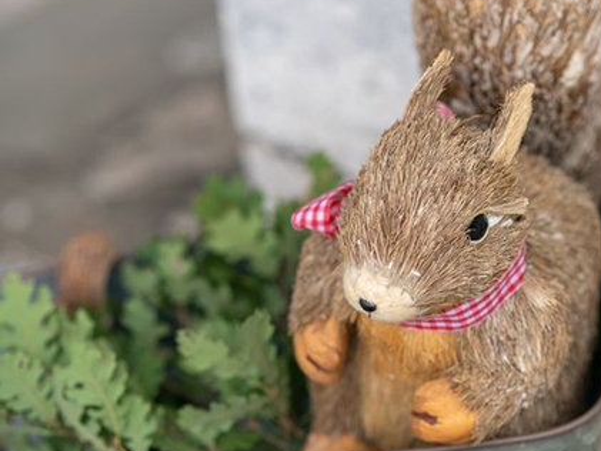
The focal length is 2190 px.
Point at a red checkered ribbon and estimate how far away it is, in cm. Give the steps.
Pixel: (444, 318)
Edges: (301, 207), (498, 307)
Size in the image = sqrt((498 - 301)^2 + (307 - 207)^2) = 221 px
Real size ≈ 8.6 cm
Depth = focal length * real size / size in the image = 2190 * 8.6 / 221 = 85.2 cm
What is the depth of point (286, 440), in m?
0.97
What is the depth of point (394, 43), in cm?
109.8
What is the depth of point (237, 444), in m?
0.95
